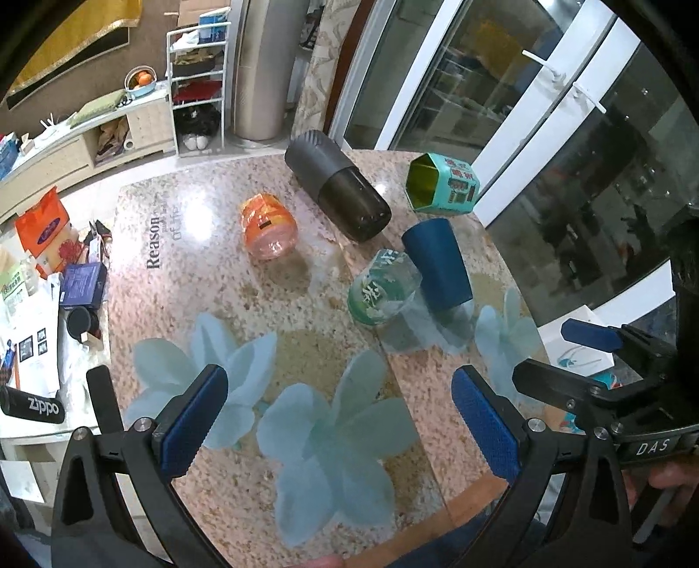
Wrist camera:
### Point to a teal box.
(441,184)

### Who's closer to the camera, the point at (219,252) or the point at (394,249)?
The point at (219,252).

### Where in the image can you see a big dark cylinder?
(339,190)

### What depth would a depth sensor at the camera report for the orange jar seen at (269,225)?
25.5 cm.

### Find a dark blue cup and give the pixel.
(438,262)

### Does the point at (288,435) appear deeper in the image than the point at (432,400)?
No.

